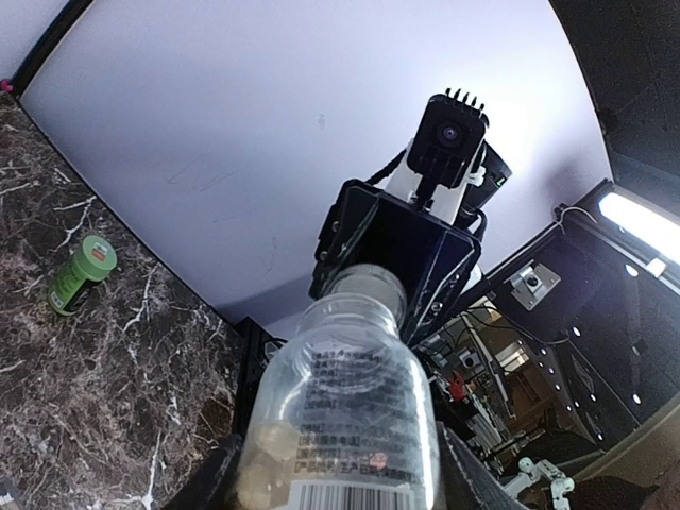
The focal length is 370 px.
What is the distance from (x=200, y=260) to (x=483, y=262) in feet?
2.06

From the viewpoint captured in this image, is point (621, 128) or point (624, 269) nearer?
point (624, 269)

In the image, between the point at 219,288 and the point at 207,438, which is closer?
the point at 207,438

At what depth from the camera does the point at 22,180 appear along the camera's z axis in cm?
41.1

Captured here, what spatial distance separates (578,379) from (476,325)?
6.18 m

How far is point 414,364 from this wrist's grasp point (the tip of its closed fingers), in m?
0.03

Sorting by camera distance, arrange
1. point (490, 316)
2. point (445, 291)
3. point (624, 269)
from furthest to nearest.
1. point (490, 316)
2. point (624, 269)
3. point (445, 291)

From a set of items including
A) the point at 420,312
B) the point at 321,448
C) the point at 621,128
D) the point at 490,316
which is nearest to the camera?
the point at 321,448

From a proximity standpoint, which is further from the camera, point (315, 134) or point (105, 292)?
point (315, 134)

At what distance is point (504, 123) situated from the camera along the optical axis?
2.139ft

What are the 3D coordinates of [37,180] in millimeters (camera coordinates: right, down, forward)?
(-465, -122, 440)

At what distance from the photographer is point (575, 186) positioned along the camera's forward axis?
2.393 feet

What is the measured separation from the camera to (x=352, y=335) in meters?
0.09

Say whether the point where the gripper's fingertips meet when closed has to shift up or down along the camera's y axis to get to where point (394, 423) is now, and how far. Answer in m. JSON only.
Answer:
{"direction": "up", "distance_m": 0.018}

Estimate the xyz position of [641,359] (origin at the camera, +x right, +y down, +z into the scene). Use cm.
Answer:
(382.1, 126.4, 322.8)

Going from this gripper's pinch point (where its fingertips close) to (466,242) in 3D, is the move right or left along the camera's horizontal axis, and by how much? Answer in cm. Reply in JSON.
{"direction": "right", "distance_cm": 7.8}

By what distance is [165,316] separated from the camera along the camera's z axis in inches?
21.94

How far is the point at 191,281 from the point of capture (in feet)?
2.43

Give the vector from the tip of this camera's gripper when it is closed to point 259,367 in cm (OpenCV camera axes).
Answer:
(-14.2, 16.2, 59.4)

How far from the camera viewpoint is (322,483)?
59 mm

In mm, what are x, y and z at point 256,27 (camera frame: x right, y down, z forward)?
(-129, -399, 539)

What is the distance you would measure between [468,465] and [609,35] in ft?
10.81

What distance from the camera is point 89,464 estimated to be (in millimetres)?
284

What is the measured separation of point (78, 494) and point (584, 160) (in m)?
1.07

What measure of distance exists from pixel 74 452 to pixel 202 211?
1.622 feet

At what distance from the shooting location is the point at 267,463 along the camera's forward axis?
0.216 feet

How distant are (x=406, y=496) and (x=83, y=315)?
0.49m
